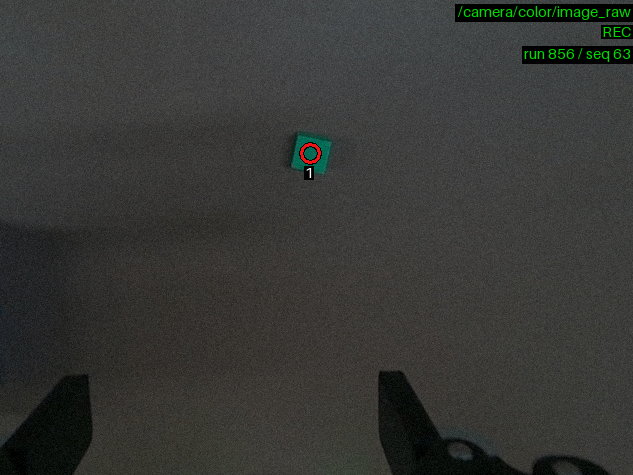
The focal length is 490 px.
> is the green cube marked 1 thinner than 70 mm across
Yes.
